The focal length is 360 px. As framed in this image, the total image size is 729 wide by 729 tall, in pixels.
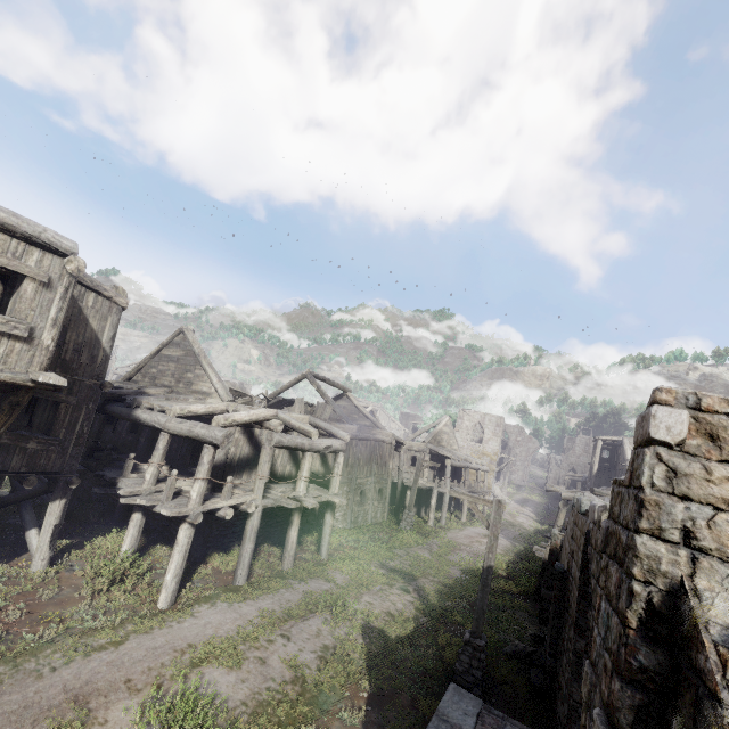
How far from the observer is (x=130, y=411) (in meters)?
13.6

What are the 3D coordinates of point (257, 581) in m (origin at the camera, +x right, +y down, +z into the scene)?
(-3.58, 7.30, 12.26)

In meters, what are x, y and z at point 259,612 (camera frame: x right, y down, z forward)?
(-2.99, 7.02, 10.33)

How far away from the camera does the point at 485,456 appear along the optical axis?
48469 millimetres

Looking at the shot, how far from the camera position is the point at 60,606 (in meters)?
9.10

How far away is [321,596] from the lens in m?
11.9

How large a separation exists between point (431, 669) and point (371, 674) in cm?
198

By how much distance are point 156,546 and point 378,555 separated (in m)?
9.47

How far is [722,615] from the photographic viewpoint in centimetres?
234

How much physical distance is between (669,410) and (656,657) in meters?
1.87

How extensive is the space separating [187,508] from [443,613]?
9835mm

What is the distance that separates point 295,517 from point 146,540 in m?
5.42

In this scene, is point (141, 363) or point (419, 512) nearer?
point (141, 363)

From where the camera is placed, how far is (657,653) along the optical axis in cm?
273

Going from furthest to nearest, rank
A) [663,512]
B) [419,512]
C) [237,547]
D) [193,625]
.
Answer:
[419,512]
[237,547]
[193,625]
[663,512]

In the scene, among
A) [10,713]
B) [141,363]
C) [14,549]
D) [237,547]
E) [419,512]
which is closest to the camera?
[10,713]

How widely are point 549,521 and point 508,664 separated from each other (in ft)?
128

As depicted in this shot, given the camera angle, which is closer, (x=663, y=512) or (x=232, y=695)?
(x=663, y=512)

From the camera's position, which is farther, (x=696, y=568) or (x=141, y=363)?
(x=141, y=363)

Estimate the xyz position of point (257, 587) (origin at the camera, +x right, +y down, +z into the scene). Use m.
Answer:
(-3.40, 7.11, 11.63)

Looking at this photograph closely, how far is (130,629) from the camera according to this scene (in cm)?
848

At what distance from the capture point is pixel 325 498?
15180mm

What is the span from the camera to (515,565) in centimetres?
2186
